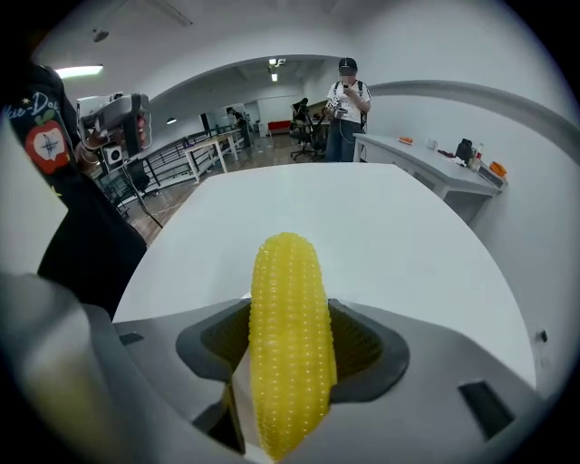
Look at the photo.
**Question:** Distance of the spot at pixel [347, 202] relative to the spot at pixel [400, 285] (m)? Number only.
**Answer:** 0.184

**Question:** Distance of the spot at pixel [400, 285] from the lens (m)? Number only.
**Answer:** 0.142

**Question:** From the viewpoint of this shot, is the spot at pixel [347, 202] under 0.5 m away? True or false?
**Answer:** true

